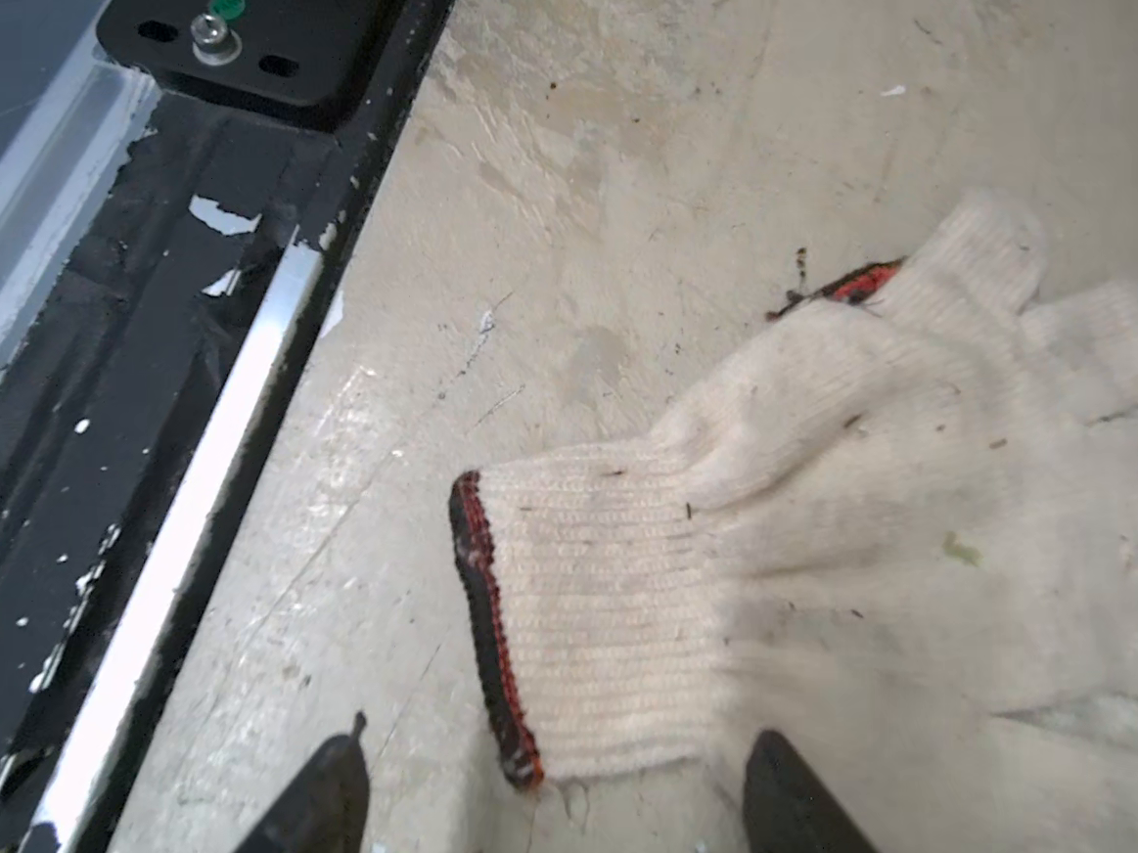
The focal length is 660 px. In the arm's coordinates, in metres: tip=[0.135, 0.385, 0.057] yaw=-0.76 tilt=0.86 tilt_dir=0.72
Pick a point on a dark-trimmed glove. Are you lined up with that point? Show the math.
Dark-trimmed glove: pixel (783, 571)
Where the gripper would land, going straight down: (531, 746)
Offset right in the image ≈ 0.059 m
Offset up in the image ≈ 0.035 m
Image right, in the arm's axes = (cos(yaw), sin(yaw)) = (cos(-0.76), sin(-0.76)) = (0.725, -0.689)
Image up, in the arm's axes = (-sin(yaw), cos(yaw)) = (0.689, 0.725)
Move = offset right × image right + offset up × image up = 0.059 × (0.725, -0.689) + 0.035 × (0.689, 0.725) = (0.067, -0.015) m
New position = tip + move = (0.135, 0.385) + (0.067, -0.015) = (0.202, 0.370) m
Distance to move = √(0.067² + (-0.015)²) = 0.069 m
Lined up (within 0.02 m)? 0.069 ≥ 0.02, so no
